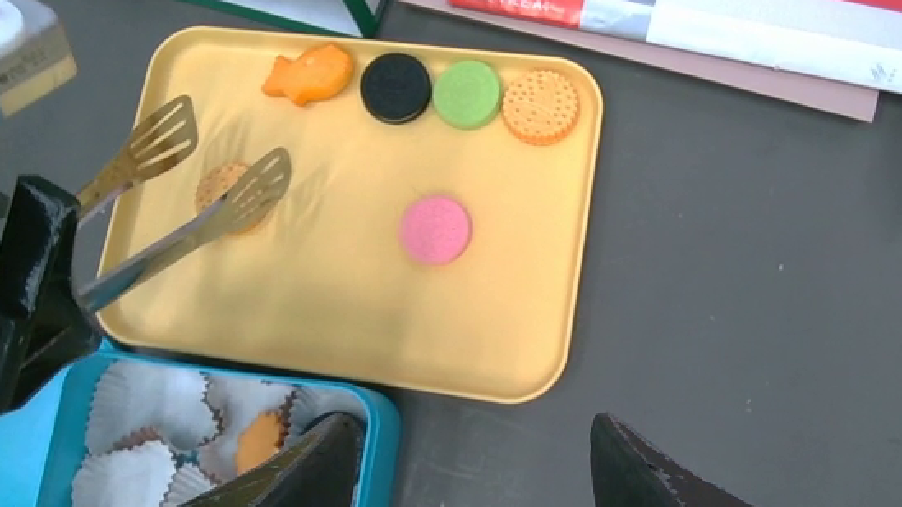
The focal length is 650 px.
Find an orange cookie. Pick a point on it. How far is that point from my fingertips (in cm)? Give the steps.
Where the fingertips would meet: at (471, 429), depth ≈ 14.9 cm
Orange cookie: at (541, 102), depth ≈ 40.4 cm
Ahead = object depth − fingertip depth = 40.4 − 14.9 = 25.5 cm
Right of the fingertips ≈ 3.7 cm
Down from the fingertips ≈ -17.1 cm
Straight-line distance = √(ahead² + right² + down²) = √(25.5² + 3.7² + (-17.1)²) = 30.9 cm
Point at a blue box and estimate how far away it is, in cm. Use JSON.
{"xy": [25, 452], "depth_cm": 41.8}
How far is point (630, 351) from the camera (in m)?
0.39
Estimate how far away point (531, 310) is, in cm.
39.6
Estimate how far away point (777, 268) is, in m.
0.39
